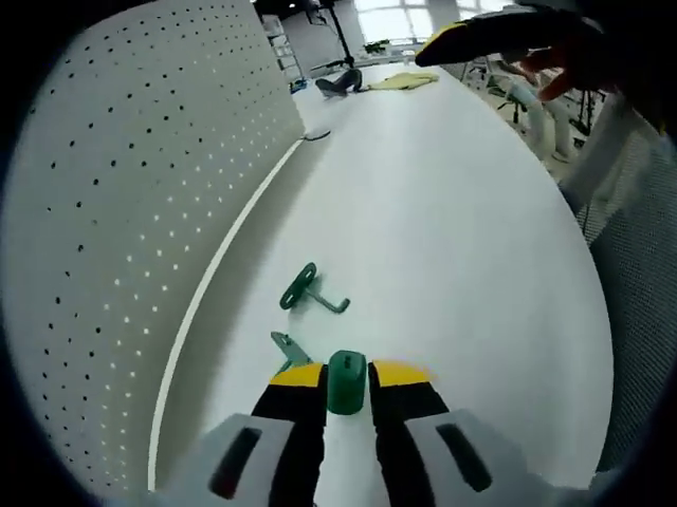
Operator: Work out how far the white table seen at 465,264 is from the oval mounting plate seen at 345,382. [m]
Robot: ~0.125 m
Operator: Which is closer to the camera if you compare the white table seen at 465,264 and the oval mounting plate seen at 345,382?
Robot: The oval mounting plate
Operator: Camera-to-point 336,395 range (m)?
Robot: ~0.116 m
